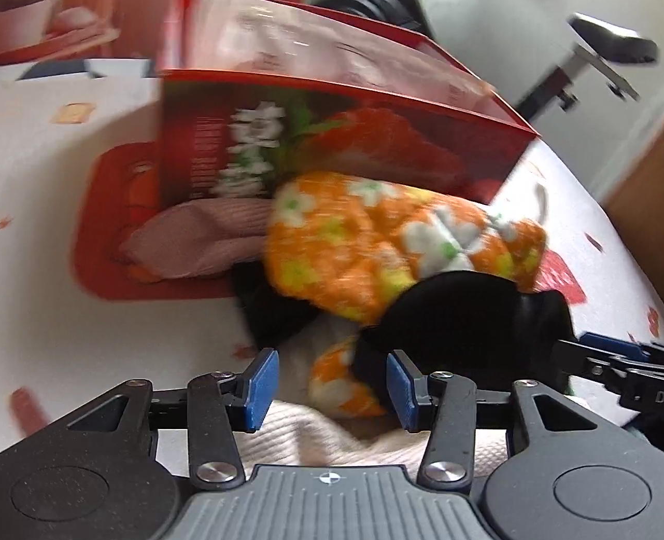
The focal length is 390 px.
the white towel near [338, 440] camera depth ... 17.3 centimetres
